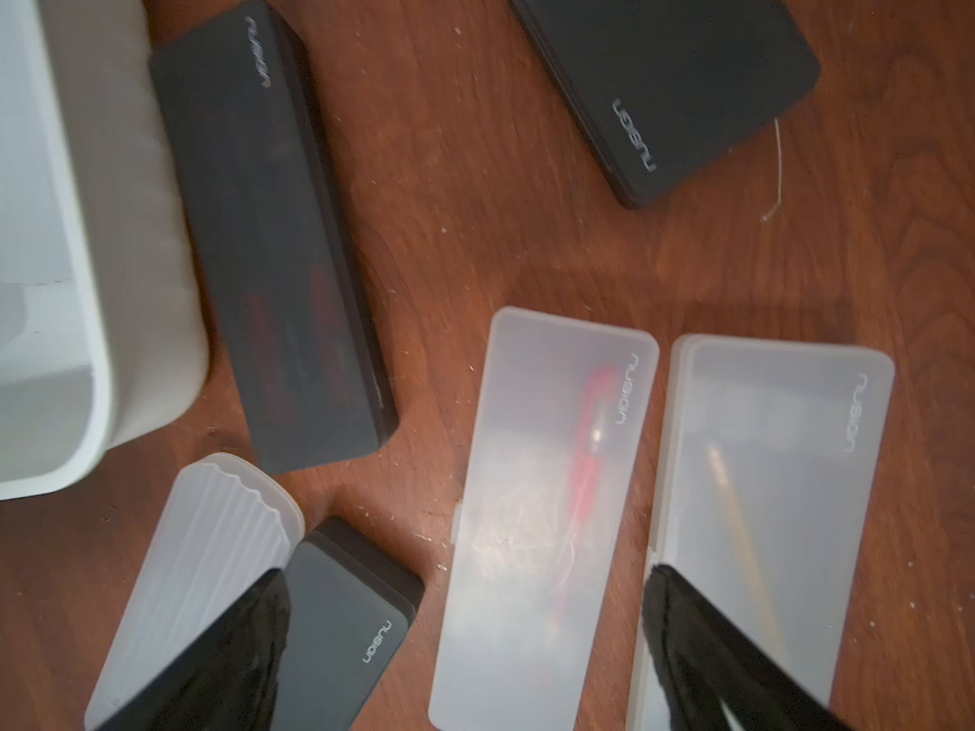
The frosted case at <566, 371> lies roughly 0.101 m from the fingertips.
